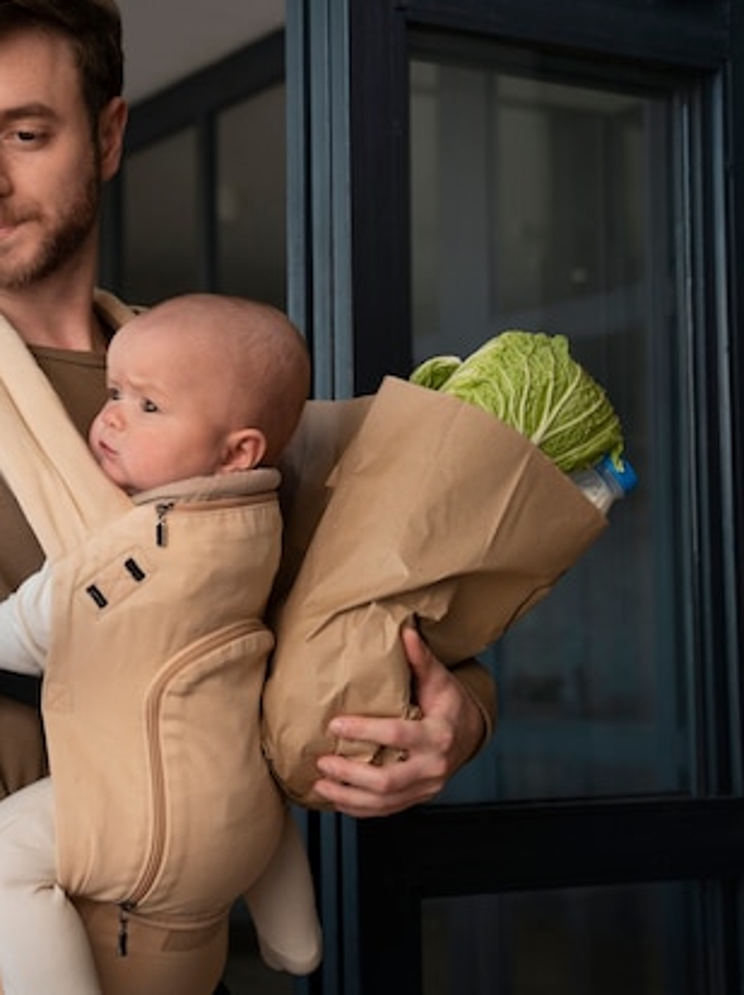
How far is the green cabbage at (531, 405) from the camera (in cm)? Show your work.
Edge pixels: (443, 357), (621, 462)
Actual size ~ 14.8 cm
Size in pixels = sqrt((621 - 443)**2 + (462 - 357)**2) = 207 px
Focal length ~ 1720 px
Distance from the camera = focal length * actual size / size in pixels = 1720 * 14.8 / 207 = 123.0 cm
